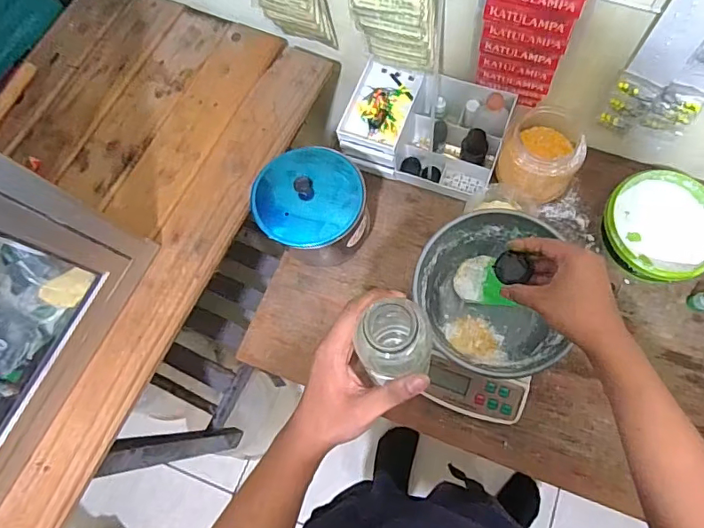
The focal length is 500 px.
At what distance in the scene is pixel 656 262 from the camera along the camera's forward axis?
681 millimetres

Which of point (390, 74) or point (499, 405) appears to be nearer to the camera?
point (499, 405)

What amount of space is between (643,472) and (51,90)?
0.907 meters

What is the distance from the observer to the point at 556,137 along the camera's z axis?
0.706 metres

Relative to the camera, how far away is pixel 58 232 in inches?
21.22

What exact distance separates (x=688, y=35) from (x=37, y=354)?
787mm

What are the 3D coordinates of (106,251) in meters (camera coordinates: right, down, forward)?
(-0.281, -0.017, 0.613)

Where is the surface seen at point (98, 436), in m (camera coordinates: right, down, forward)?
(-0.295, 0.202, 0.643)

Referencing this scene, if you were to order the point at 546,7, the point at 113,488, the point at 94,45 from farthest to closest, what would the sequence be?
the point at 113,488 → the point at 94,45 → the point at 546,7

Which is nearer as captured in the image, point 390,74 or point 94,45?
point 390,74

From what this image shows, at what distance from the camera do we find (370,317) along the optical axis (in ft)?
1.240

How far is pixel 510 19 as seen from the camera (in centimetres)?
52.8

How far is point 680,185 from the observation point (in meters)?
0.667

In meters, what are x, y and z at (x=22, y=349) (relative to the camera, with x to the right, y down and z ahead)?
(-0.359, 0.091, 0.601)

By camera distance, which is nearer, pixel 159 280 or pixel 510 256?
pixel 510 256

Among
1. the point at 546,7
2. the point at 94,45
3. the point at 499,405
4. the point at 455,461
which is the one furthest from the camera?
the point at 455,461

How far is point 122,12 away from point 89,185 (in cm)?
30.8

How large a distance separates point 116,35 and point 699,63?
2.688ft

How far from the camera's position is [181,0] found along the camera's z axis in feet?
2.661

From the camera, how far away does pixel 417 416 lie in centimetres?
68.3

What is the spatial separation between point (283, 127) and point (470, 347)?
41.3 cm

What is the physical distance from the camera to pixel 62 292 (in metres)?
0.619

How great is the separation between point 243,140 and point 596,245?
1.776 ft
